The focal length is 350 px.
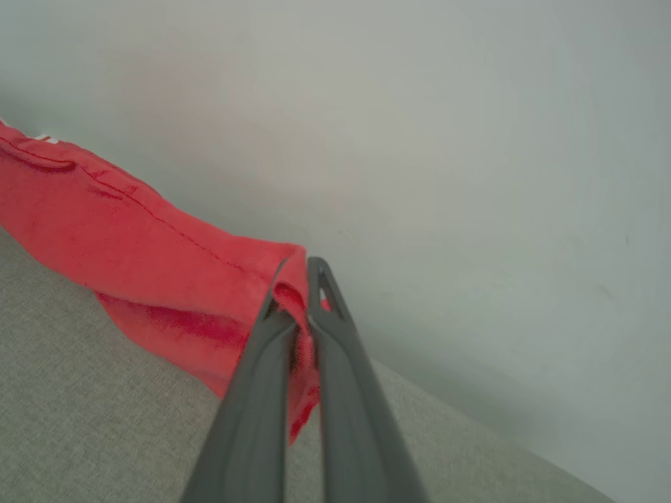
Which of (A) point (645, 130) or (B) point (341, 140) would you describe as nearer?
(A) point (645, 130)

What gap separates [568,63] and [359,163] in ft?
0.58

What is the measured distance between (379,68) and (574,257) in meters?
0.25

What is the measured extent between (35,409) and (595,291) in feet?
1.47

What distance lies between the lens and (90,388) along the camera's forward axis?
0.582 ft

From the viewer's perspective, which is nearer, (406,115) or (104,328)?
(104,328)

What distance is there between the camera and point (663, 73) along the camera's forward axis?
9.06 inches

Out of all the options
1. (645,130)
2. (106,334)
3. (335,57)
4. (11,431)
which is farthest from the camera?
(335,57)

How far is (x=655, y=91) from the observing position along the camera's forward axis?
0.24 meters

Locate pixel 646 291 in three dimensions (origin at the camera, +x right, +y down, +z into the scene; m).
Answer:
(0.279, 0.036, 0.328)

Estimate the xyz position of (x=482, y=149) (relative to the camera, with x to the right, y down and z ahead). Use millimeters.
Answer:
(125, -88, 306)

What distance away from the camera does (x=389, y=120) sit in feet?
1.04

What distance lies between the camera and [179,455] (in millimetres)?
175

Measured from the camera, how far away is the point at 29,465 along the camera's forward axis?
0.15m

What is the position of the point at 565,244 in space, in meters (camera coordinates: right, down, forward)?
(0.209, -0.007, 0.333)

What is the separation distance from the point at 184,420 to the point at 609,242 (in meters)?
0.36

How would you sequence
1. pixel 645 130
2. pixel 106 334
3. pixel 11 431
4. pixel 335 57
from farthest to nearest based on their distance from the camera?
pixel 335 57 → pixel 645 130 → pixel 106 334 → pixel 11 431

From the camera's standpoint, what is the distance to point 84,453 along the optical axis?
0.16 meters

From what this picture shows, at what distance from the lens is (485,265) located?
1.201ft

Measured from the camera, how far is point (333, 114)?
13.11 inches

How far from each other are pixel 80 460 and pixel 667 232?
43.4 centimetres

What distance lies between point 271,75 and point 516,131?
0.23 m
